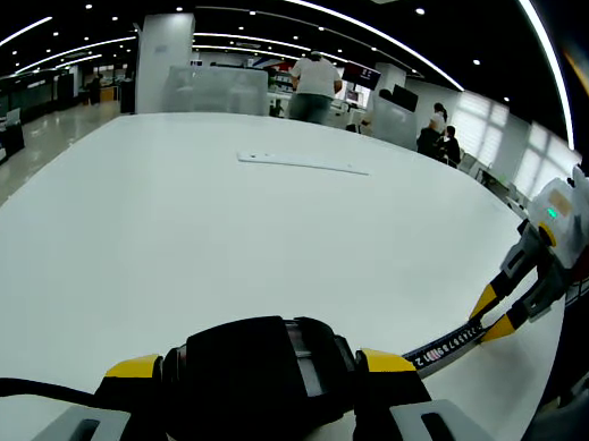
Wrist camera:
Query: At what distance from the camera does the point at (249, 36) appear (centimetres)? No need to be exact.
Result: 501 centimetres.
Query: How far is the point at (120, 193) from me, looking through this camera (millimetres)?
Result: 266 millimetres.
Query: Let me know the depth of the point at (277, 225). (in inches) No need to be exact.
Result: 11 inches.
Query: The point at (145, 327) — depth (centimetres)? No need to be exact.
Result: 14 centimetres.
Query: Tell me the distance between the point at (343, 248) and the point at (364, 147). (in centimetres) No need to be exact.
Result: 66 centimetres.
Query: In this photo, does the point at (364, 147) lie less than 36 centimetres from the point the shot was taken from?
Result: No.
